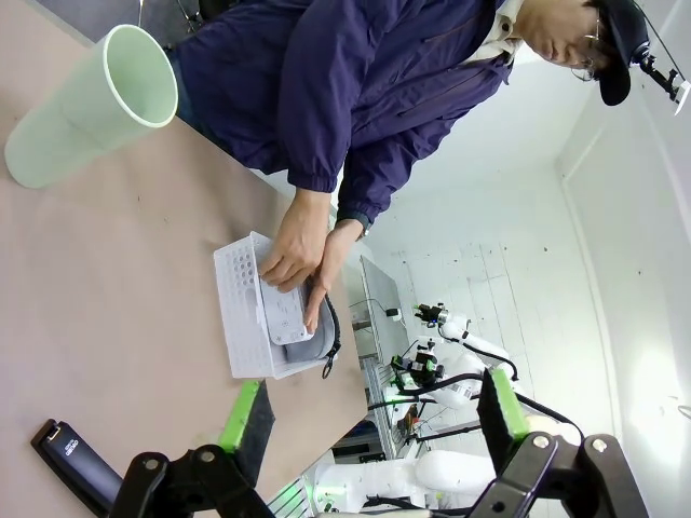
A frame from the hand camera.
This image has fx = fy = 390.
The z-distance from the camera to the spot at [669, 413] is 1983 millimetres.
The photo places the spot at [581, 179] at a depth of 3017 millimetres.
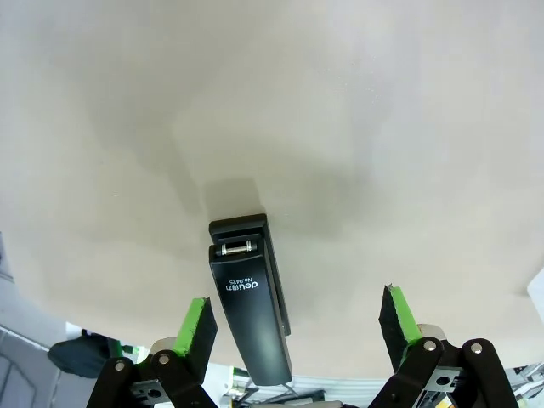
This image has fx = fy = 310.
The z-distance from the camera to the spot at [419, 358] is 87 millimetres.
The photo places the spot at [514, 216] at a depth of 188 millimetres.
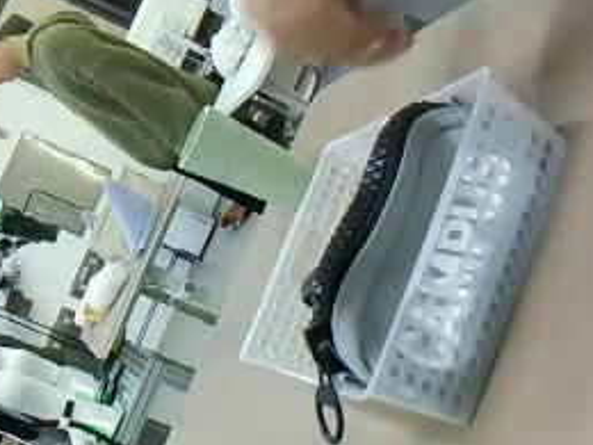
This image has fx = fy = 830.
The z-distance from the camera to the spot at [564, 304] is 440 millimetres.
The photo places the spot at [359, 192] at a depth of 525 millimetres.
